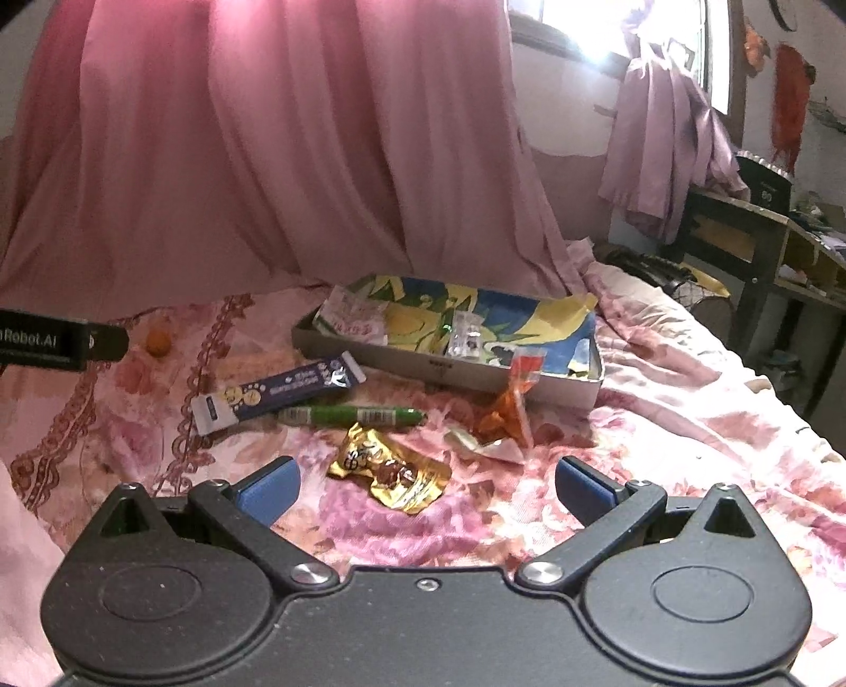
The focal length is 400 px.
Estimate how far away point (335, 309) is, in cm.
50.9
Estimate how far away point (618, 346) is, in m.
0.539
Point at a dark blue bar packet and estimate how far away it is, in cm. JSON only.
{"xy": [279, 394], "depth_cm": 36.4}
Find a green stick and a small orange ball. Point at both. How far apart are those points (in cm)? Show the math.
Green stick: pixel (359, 415), depth ≈ 36.8 cm
Small orange ball: pixel (158, 344), depth ≈ 41.8 cm
Gap in the image plane ≈ 28.8 cm
Depth gap = 41.8 - 36.8 = 5.0 cm
Total distance = √(gap in the image plane² + depth gap²) = √(28.8² + 5.0²) = 29.2 cm
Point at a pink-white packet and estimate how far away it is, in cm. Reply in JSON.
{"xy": [357, 319], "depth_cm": 51.2}
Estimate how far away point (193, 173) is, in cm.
55.3
